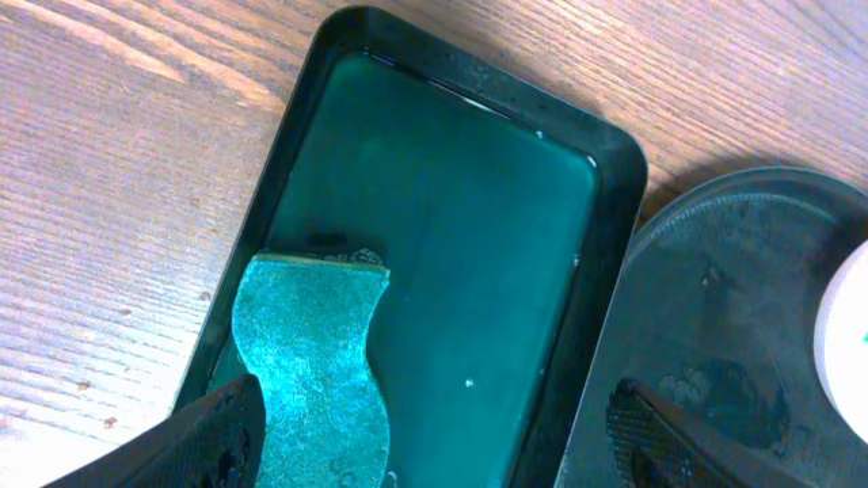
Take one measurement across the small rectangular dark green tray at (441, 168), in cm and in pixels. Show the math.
Real span ~ 19.3 cm
Edge pixels: (253, 201), (602, 319)
Apparent span = sqrt((602 - 253)**2 + (319 - 201)**2) = 368 px
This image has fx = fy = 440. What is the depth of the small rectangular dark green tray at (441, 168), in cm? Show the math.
Distance = focal length * real span / apparent span = 440 * 19.3 / 368 = 23.1 cm
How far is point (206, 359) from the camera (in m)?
0.205
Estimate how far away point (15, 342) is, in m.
0.202
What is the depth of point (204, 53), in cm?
22.5
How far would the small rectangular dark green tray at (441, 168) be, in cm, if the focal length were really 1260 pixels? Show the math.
Distance = focal length * real span / apparent span = 1260 * 19.3 / 368 = 66.1 cm
